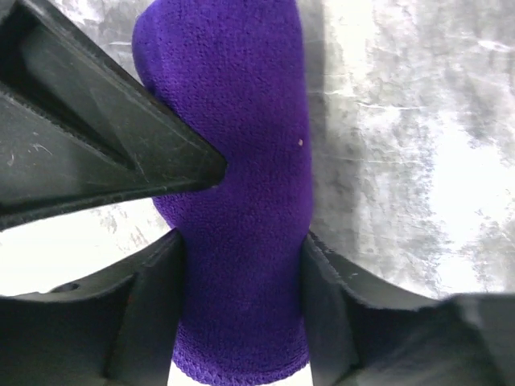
**Question:** How far ahead of the fingertips is the purple towel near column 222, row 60, measured along the gripper's pointing direction?
**Answer:** 2.4 cm.

